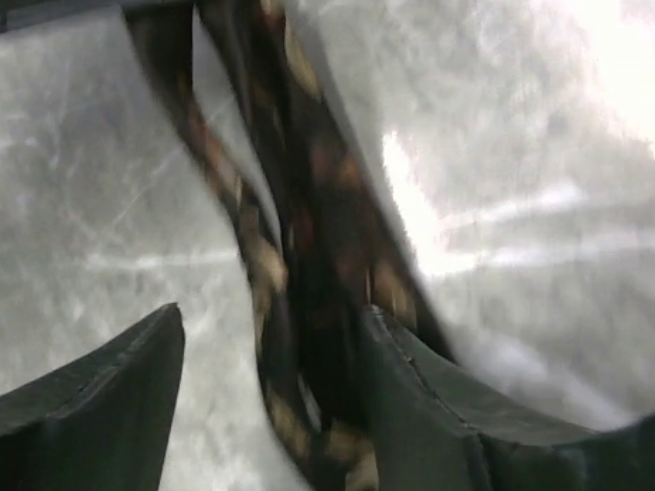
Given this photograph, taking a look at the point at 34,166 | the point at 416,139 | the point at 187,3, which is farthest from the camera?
the point at 34,166

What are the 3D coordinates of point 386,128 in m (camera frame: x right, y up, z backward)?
(0.016, 0.033, -0.158)

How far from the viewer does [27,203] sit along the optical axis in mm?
241

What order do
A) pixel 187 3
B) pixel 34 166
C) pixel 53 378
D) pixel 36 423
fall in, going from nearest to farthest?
pixel 36 423, pixel 53 378, pixel 187 3, pixel 34 166

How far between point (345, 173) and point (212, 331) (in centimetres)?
7.7

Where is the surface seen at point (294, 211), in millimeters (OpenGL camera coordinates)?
(-9, 10, -159)

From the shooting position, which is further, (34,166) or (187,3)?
(34,166)

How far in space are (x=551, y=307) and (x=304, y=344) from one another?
6.7 centimetres

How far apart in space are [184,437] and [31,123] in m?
0.151

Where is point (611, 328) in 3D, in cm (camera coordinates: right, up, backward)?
(6.7, -2.0, -13.5)

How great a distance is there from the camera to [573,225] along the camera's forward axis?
137 mm

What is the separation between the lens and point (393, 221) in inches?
6.24

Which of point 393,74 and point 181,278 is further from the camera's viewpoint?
point 181,278

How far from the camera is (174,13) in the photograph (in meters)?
0.132

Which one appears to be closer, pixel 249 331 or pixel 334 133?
pixel 334 133

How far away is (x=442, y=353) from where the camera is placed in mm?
154

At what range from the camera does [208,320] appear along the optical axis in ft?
0.636

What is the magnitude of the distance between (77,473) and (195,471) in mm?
136

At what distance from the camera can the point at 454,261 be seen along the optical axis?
0.151 metres

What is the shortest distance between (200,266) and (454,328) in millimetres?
91

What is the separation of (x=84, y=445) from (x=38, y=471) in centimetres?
1.4

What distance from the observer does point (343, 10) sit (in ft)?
0.530

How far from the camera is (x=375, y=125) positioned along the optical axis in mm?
159
